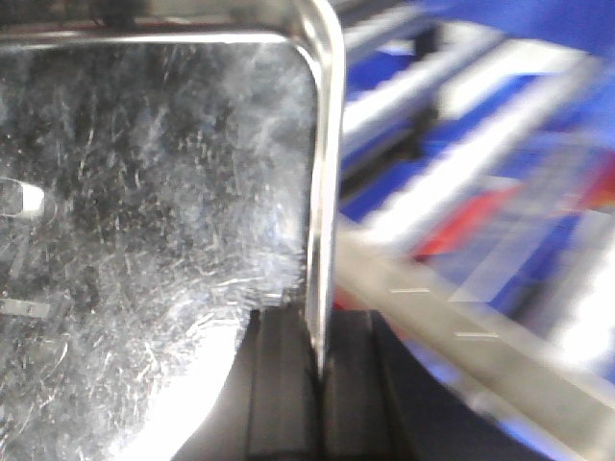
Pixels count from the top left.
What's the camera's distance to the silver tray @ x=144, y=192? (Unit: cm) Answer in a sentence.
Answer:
From the lens, the silver tray @ x=144, y=192 is about 15.9 cm away.
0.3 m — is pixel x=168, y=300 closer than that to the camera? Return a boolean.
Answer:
True
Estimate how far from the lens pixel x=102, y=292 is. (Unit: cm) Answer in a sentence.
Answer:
Pixel x=102, y=292 lies at roughly 15.8 cm from the camera.
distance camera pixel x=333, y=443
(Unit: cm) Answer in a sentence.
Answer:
Pixel x=333, y=443 has a depth from the camera of 7.7 cm.
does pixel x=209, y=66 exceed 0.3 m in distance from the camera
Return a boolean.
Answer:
False
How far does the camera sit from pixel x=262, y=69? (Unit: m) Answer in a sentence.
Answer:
In this image, the depth of pixel x=262, y=69 is roughly 0.155 m.
